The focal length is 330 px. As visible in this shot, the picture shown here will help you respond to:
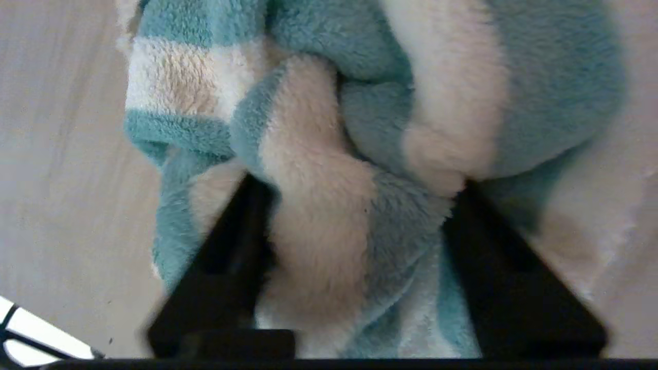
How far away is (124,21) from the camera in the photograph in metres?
0.171
